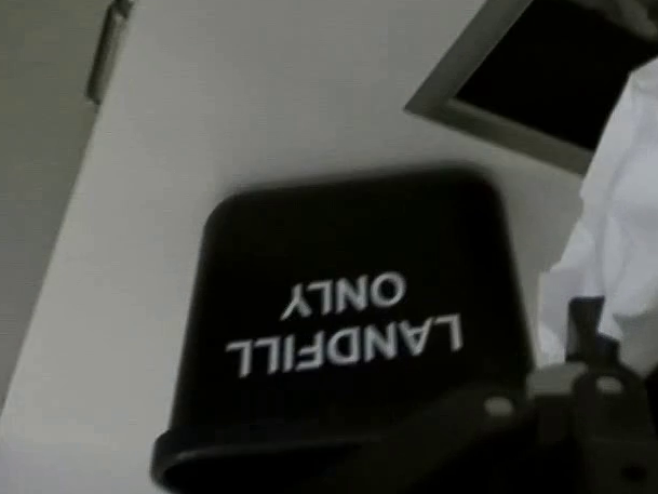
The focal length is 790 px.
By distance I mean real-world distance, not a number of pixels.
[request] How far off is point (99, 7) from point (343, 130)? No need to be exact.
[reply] 34in
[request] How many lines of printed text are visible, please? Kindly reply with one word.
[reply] Two
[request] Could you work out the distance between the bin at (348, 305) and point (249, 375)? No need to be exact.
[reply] 2in
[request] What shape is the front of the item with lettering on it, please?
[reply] Roughly rectangular with rounded corners
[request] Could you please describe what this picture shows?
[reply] A dark container with upside-down white lettering is seen against a pale surface, with something white and crumpled at the right and part of a dark gripper at the lower right.
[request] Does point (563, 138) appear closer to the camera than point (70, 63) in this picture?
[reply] yes
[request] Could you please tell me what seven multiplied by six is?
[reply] Seven multiplied by six is forty-two.
